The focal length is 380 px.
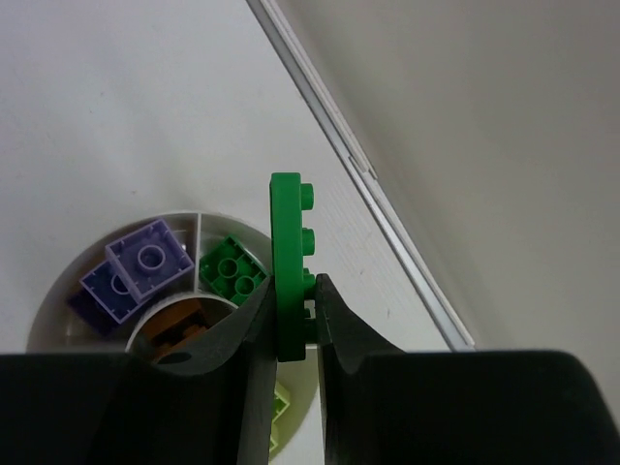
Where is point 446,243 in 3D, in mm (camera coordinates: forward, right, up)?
(355, 124, -8)

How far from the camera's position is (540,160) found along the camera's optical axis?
0.24 m

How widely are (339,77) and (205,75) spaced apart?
118 millimetres

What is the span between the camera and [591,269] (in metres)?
0.25

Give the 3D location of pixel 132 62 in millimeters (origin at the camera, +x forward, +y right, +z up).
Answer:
(288, -137, 131)

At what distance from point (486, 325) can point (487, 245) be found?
0.329 ft

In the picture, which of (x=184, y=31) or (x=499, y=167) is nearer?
(x=499, y=167)

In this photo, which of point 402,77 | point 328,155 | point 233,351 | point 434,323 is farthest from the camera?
point 434,323

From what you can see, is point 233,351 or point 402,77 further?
point 402,77

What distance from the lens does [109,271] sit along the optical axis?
20.5 cm

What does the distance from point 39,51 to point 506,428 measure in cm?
34.6

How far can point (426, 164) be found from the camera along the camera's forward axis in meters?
0.32

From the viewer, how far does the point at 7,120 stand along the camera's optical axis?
25.5cm

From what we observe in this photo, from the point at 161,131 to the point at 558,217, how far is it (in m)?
0.29

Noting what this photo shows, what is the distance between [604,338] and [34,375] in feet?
1.10

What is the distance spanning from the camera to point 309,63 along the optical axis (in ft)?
1.14

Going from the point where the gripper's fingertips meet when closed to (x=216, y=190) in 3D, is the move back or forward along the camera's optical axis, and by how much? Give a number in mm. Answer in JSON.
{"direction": "forward", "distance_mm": 152}

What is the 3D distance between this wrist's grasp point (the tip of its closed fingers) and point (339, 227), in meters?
0.19

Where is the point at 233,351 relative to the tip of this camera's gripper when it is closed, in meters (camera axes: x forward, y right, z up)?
(-0.070, -0.011, -0.005)

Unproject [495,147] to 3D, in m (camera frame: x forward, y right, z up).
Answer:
(0.257, 0.124, 0.059)

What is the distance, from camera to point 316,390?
0.708 ft

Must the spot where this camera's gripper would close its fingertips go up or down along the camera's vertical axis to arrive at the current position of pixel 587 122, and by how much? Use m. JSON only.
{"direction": "up", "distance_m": 0.080}

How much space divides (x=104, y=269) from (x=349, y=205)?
0.21 metres

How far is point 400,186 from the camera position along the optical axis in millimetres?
362

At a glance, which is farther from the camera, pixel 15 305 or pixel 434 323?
pixel 434 323

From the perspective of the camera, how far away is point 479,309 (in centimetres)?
36.7

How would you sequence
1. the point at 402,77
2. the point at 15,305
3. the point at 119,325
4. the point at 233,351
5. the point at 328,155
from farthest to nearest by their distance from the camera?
the point at 328,155 → the point at 402,77 → the point at 15,305 → the point at 119,325 → the point at 233,351
